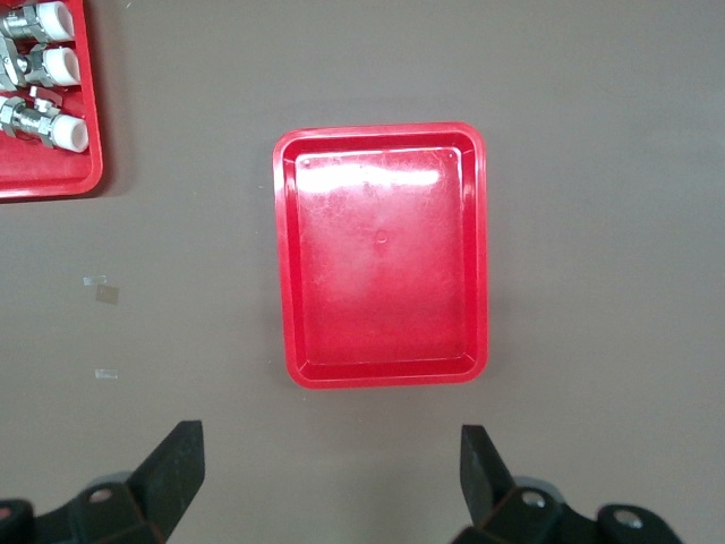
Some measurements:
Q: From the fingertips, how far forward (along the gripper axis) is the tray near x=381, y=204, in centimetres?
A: Approximately 42.3 centimetres.
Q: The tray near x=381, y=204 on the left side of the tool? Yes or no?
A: No.
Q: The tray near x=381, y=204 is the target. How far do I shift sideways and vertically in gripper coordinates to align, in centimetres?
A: Right by 3.5 centimetres and up by 10.2 centimetres.
